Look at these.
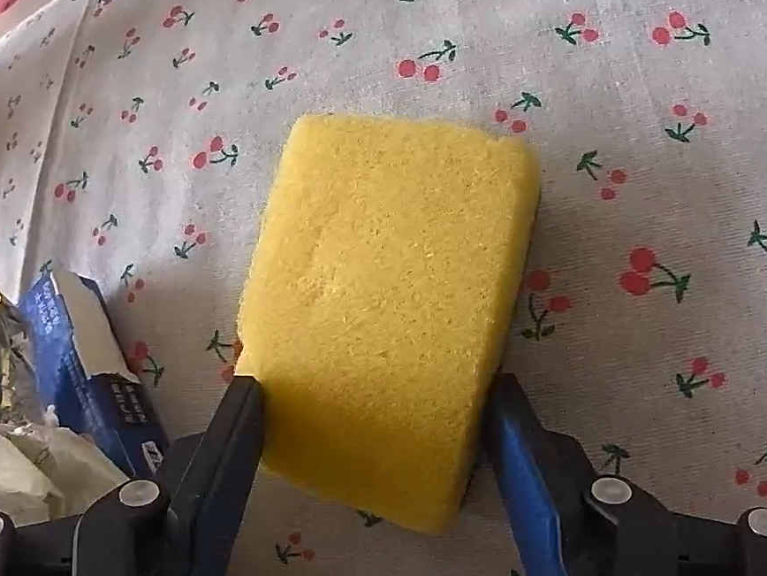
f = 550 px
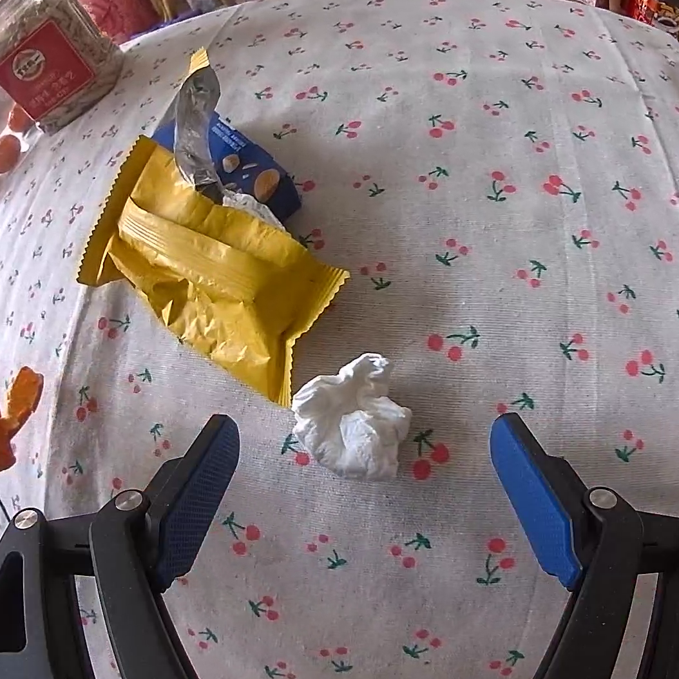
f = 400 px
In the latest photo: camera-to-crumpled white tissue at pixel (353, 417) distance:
12.0 cm.
